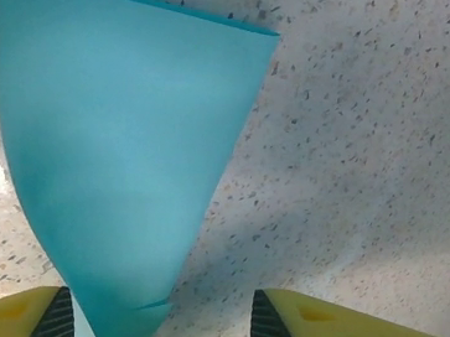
Query: sideways offset the folded blue paper at pixel (118, 160) vs gripper
Report lengths in cm. Number only. Positive means right.
Result: -1.3
Query: Work out how far the folded blue paper at pixel (118, 160) is from the camera's viewpoint. Report lengths in cm. Number only.
Result: 13.7
